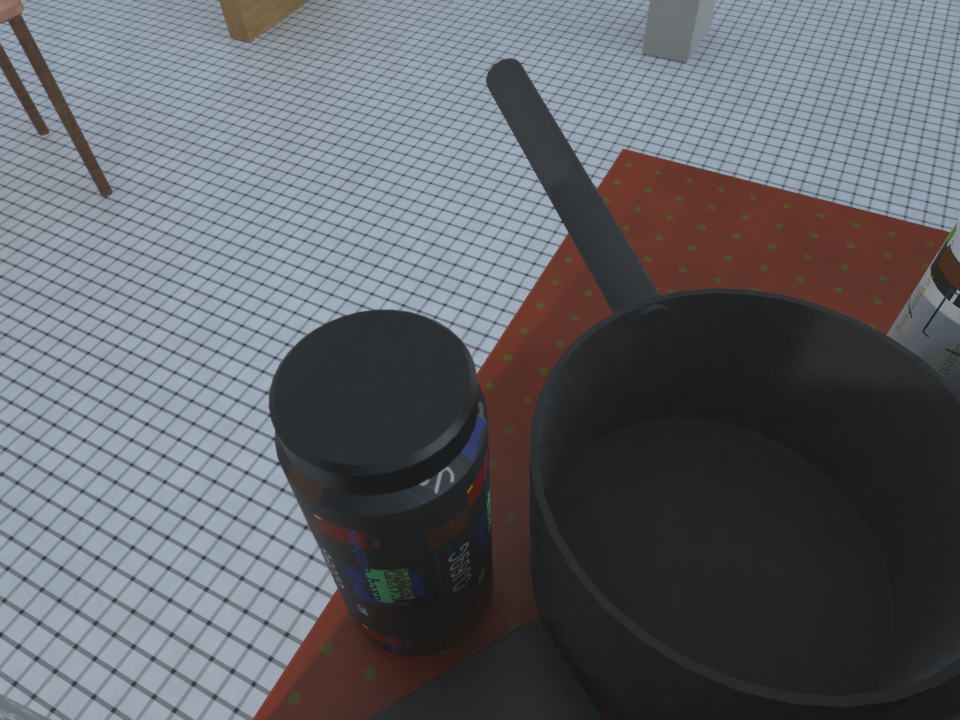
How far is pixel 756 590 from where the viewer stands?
318 millimetres

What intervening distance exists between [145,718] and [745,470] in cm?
97.0

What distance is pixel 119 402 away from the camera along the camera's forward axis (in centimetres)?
133.6

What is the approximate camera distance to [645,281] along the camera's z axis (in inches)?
12.42

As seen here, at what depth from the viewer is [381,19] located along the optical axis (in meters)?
2.299

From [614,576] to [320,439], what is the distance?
18.2 cm

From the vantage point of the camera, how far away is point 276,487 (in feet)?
3.972

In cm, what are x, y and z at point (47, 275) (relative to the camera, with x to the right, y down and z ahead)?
(-95.1, -18.6, 156.5)

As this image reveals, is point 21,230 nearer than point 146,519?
No

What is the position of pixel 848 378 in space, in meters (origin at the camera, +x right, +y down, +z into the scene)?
(0.163, 0.008, 0.314)

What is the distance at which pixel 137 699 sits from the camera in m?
1.000

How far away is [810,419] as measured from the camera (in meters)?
0.343

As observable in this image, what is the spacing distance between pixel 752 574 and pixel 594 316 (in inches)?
6.88

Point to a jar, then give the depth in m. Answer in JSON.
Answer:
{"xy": [391, 473], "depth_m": 0.193}

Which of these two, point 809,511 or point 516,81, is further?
point 516,81

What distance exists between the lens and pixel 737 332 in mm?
327

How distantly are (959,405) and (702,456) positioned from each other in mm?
120

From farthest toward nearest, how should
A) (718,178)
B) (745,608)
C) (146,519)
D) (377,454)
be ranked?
(146,519) > (718,178) > (745,608) > (377,454)
